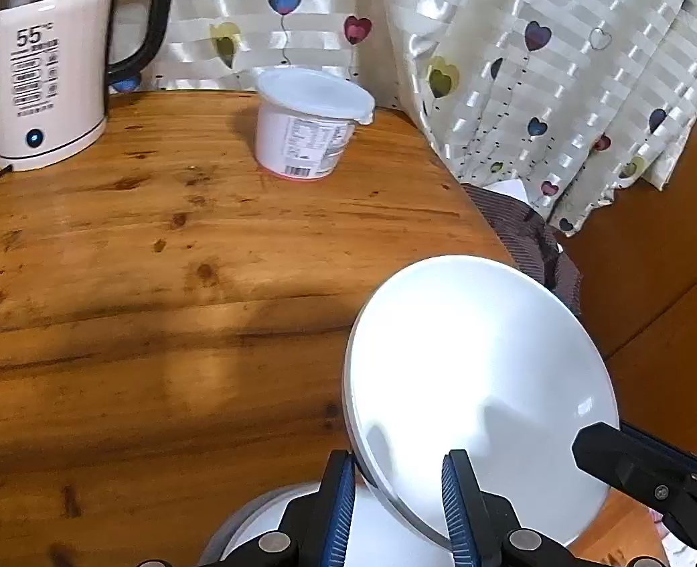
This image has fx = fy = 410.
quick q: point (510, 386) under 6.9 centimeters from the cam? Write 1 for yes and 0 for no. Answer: 0
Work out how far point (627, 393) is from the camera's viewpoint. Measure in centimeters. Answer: 84.4 centimeters
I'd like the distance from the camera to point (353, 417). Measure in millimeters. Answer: 111 millimeters
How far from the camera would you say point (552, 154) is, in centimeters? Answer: 83.0 centimeters
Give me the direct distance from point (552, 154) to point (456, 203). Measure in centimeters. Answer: 52.5 centimeters
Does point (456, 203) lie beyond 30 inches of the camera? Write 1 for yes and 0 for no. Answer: 0
